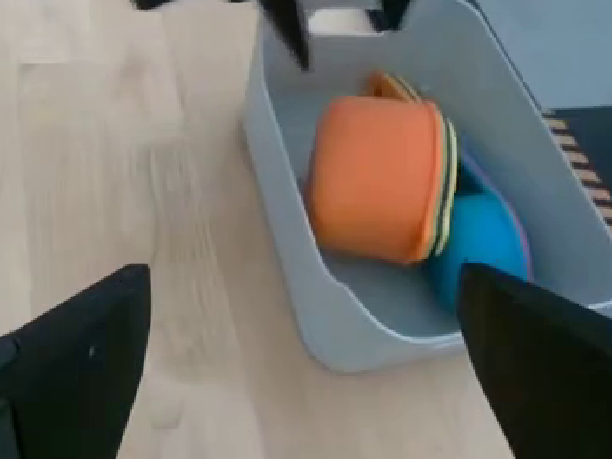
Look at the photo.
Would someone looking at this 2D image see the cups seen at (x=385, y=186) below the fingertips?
no
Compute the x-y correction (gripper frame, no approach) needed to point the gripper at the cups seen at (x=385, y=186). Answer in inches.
right by 2.1 and down by 1.3
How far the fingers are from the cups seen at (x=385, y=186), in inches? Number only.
6.2
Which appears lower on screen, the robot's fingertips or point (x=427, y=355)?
point (x=427, y=355)
